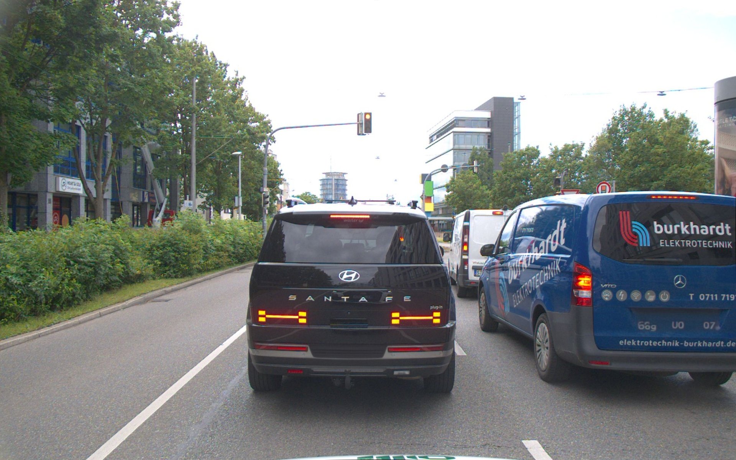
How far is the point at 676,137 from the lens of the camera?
43.8 metres

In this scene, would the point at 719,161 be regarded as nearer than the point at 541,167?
Yes

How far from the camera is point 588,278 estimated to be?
18.3 ft

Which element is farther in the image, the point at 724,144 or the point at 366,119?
the point at 366,119

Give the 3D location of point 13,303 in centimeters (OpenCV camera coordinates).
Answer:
(-559, 114, 960)

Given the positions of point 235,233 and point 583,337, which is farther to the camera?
point 235,233

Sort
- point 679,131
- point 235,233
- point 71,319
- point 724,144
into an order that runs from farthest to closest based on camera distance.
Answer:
point 679,131 → point 235,233 → point 724,144 → point 71,319

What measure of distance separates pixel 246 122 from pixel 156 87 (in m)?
21.5

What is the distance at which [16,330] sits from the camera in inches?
362

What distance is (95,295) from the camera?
12970 millimetres

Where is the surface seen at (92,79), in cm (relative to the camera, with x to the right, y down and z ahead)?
(-1131, -560, 2482)

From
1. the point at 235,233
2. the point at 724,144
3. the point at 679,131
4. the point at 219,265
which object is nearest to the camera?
the point at 724,144

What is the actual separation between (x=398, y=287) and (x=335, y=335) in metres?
0.61

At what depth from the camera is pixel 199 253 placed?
1852 centimetres

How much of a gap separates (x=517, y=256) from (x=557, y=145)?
54847 mm

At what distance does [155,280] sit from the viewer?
1631 cm

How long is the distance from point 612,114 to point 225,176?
4081 cm

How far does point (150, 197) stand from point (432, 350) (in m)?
44.0

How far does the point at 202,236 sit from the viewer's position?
64.6 feet

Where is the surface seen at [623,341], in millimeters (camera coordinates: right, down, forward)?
(2198, 967, 5458)

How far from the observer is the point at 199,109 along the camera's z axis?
42067 mm

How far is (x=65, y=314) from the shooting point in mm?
10874

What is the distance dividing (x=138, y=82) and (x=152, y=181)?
1683 centimetres
